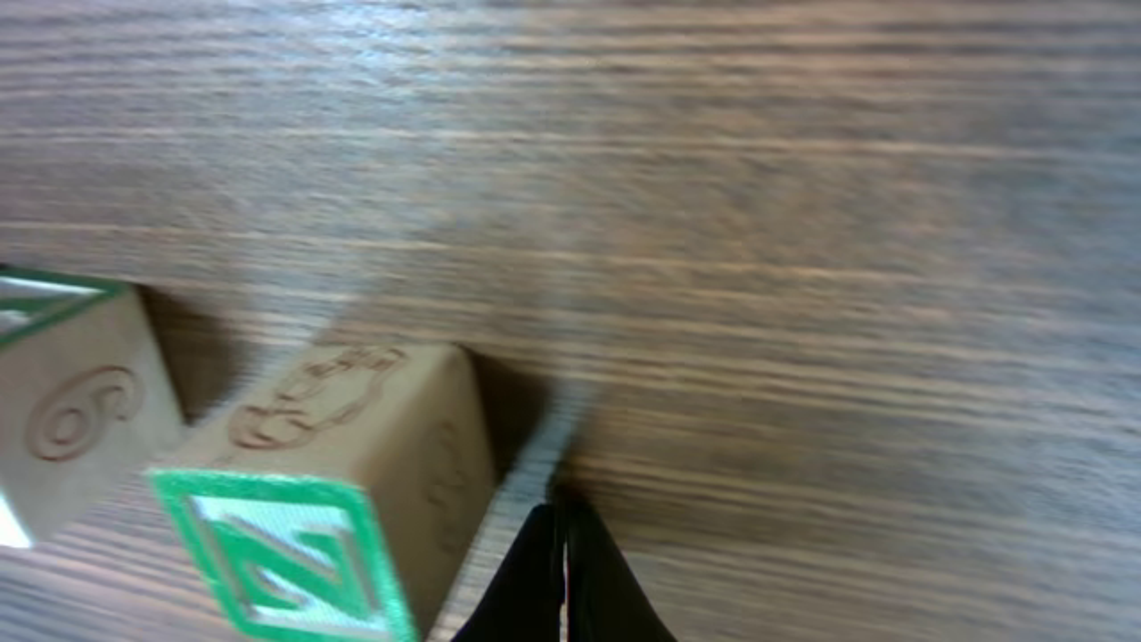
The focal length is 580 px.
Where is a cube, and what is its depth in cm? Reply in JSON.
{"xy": [327, 489], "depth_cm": 6.2}
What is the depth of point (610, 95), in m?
0.07
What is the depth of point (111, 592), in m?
0.14
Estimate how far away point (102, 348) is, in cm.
8.9
